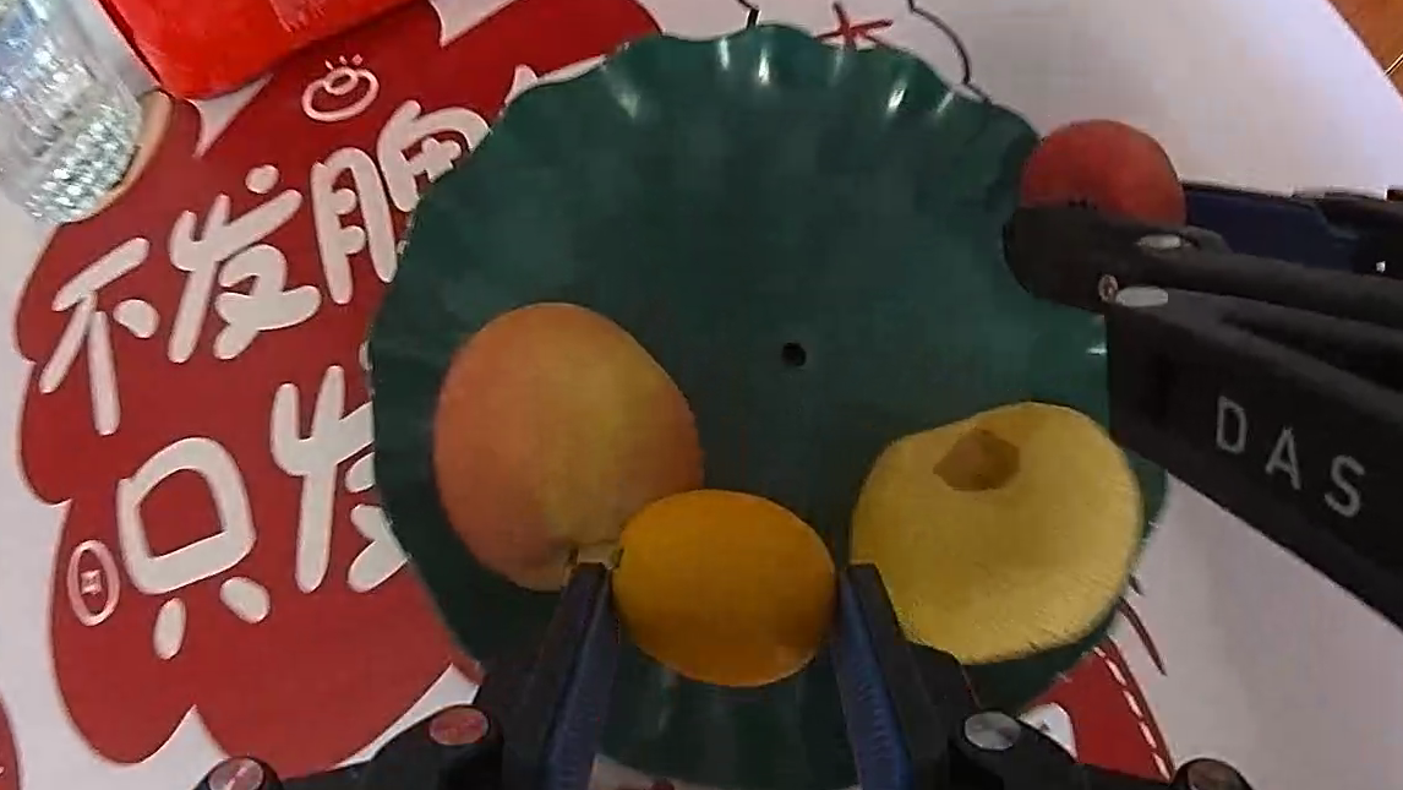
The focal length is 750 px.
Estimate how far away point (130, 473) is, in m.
0.207
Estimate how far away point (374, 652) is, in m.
0.197
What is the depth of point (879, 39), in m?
0.281
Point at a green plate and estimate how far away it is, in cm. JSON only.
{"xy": [789, 211], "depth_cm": 23.9}
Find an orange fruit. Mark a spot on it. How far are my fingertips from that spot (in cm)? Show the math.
Where the fingertips would meet: pixel (711, 594), depth: about 13.1 cm
Orange fruit: pixel (720, 576), depth: about 10.8 cm
Ahead = object depth - fingertip depth = 10.8 - 13.1 = -2.3 cm
Right of the fingertips: about 0.1 cm
Down from the fingertips: about -0.9 cm
Total distance = sqrt(ahead^2 + right^2 + down^2) = sqrt((-2.3)^2 + 0.1^2 + (-0.9)^2) = 2.5 cm
